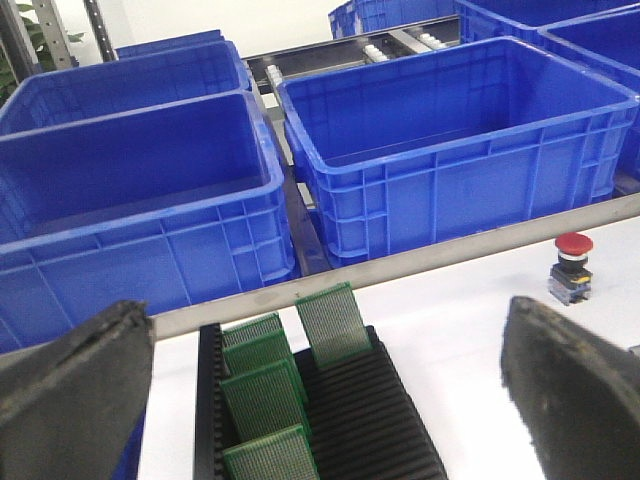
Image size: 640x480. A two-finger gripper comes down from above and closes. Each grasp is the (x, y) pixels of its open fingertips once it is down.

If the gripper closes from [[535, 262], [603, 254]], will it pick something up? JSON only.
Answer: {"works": true}

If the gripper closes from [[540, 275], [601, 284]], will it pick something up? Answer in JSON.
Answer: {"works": false, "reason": "misses"}

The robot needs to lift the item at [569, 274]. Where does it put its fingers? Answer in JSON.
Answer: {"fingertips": [[543, 259], [601, 266]]}

